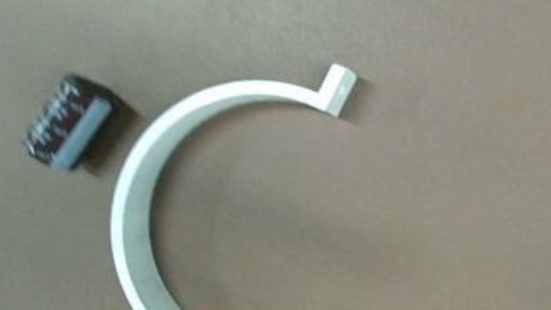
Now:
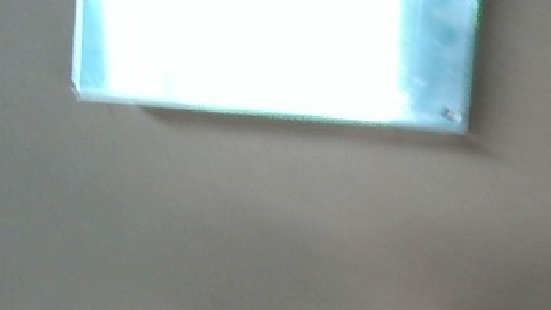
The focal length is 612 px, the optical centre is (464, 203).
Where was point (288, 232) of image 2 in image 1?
[47, 10]
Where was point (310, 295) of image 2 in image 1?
[64, 55]
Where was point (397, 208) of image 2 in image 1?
out of view
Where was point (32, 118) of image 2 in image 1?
out of view
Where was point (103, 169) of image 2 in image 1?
out of view
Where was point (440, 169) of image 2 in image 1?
out of view
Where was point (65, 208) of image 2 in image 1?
out of view
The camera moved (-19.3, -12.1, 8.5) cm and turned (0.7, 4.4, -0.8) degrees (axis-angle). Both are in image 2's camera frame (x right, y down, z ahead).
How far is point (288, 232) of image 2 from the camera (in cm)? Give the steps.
Match in image 1: (47, 10)
Lens distortion: too large to triangulate
Depth by eye ≈ 24.3 cm
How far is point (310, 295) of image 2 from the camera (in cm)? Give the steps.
Match in image 1: (64, 55)
Lens distortion: too large to triangulate
Depth by eye ≈ 24.5 cm
